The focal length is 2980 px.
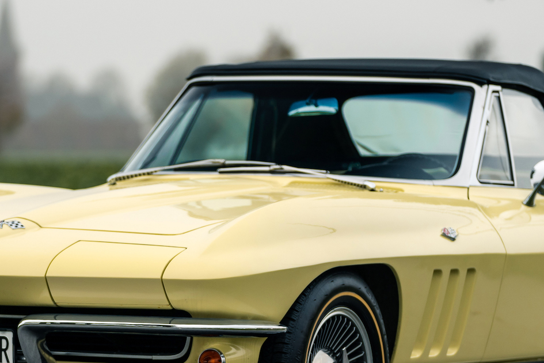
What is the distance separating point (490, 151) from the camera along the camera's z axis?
14.7 meters

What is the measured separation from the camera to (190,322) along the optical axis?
10.9 metres

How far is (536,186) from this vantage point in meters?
14.1

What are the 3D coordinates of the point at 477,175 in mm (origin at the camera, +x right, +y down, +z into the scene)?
(989, -29, 14355)

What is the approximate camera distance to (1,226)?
1204cm

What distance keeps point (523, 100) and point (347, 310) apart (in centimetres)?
375

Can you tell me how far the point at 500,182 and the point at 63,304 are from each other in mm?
3972

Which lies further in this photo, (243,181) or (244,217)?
(243,181)

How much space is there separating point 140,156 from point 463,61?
171cm

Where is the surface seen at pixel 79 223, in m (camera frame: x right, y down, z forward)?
(-0.77, 0.17, 11.87)

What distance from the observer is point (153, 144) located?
1524 centimetres

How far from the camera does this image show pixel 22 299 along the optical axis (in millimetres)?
11283

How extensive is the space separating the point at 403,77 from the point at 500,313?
1.60 metres

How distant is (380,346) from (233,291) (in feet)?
5.40

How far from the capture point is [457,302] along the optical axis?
13267mm

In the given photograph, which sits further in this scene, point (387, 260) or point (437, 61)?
point (437, 61)

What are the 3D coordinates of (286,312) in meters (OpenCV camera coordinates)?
(0.06, 0.50, 11.42)

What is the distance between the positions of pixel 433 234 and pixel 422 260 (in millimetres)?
253

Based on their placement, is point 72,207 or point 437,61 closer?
point 72,207

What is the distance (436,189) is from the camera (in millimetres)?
14048

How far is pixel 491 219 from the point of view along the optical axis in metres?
13.8
